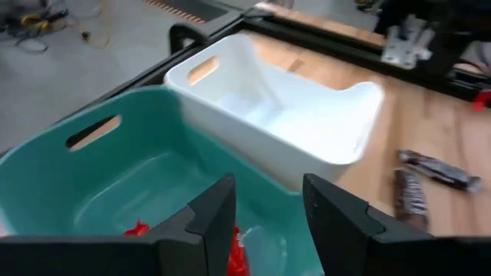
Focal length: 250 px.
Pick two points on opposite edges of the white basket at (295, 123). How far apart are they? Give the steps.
Real size ≈ 19.1 cm
Edges: (166, 74), (365, 148)
Apparent size = √((365 − 166)² + (148 − 74)²) = 212 px
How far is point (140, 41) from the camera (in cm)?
218.0
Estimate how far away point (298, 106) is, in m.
0.327
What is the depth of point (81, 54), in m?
1.950
